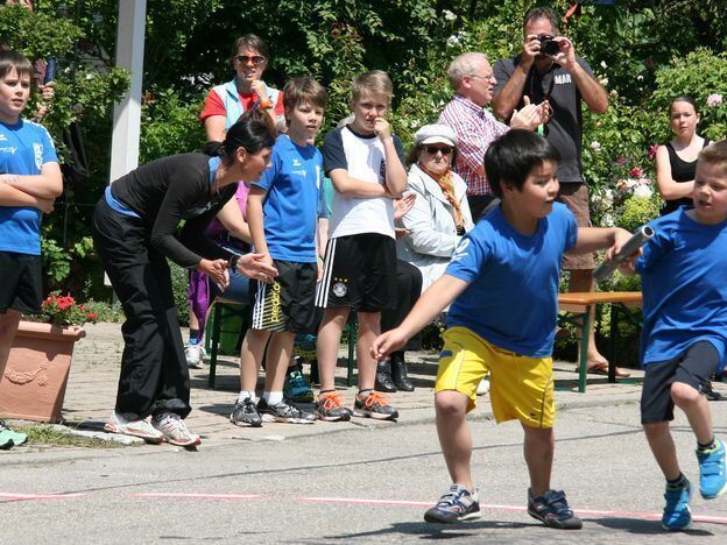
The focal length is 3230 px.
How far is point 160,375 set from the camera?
673 inches

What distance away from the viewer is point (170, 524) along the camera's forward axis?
12.9 metres

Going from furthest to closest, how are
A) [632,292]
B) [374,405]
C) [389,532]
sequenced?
[632,292] → [374,405] → [389,532]

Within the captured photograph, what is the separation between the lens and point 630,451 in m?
17.4

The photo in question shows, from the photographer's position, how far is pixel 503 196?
12.9m

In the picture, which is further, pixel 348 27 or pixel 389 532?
pixel 348 27

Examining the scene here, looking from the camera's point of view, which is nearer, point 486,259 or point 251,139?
point 486,259

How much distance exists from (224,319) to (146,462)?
24.3 ft

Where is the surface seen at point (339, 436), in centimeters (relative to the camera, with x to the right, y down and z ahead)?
(-13, 92, 1821)

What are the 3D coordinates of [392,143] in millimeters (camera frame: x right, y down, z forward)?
(171, -769, 19296)

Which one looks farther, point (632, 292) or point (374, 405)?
point (632, 292)

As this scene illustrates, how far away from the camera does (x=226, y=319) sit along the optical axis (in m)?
23.4

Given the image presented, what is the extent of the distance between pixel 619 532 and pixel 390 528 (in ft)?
2.98

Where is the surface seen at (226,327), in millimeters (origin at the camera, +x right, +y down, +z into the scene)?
(-995, 402, 23463)

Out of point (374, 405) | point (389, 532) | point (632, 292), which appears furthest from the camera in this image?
point (632, 292)

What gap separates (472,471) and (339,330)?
11.3 ft

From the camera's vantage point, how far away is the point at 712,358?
42.9ft

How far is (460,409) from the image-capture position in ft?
41.6

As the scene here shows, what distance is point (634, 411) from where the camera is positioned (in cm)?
2070

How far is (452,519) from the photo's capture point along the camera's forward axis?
1273 cm

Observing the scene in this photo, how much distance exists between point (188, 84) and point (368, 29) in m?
2.16

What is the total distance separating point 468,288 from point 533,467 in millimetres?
778

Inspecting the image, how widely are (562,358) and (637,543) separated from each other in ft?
44.6
